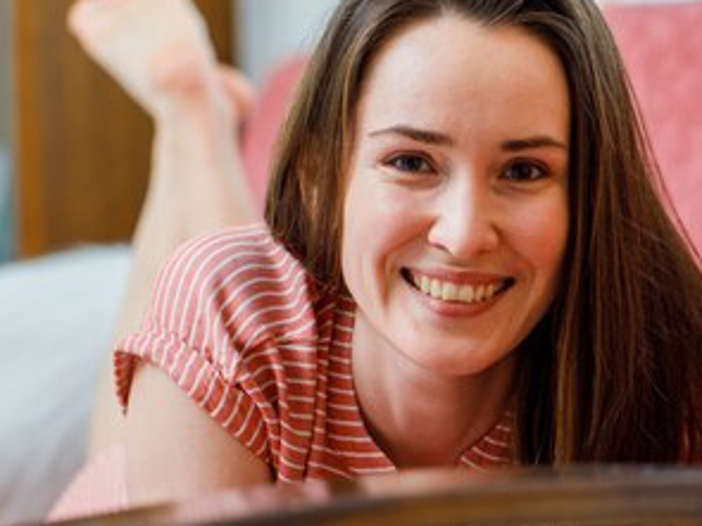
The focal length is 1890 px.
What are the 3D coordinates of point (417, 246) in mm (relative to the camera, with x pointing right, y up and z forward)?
(35, 9, 1008)

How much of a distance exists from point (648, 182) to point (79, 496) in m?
0.64

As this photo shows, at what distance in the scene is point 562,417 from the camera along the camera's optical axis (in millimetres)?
1066

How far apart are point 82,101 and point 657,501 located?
224 cm

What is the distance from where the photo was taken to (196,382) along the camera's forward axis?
105 cm

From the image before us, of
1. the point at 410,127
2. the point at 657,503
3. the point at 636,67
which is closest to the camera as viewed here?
the point at 657,503

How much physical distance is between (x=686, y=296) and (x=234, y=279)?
10.1 inches

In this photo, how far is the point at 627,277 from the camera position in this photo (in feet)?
3.39

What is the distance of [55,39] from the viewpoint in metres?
2.92

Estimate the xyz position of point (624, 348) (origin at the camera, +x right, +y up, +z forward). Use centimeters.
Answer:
(15, -5, 105)

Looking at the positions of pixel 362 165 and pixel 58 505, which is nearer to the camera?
pixel 362 165

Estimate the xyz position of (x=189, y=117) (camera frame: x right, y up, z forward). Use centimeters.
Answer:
(-14, 13, 169)

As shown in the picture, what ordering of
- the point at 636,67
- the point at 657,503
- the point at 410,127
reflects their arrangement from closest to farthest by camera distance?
the point at 657,503, the point at 410,127, the point at 636,67

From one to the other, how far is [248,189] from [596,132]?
0.72 m

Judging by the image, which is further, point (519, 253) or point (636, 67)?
point (636, 67)

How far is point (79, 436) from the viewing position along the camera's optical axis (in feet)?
5.87

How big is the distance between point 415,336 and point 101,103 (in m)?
2.01

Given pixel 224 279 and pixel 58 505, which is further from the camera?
pixel 58 505

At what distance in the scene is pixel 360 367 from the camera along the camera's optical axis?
111 centimetres

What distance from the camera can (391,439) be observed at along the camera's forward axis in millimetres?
1113

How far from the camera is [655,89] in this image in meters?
1.54

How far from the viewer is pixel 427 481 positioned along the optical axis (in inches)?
31.6

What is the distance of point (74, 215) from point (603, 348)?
6.56 ft
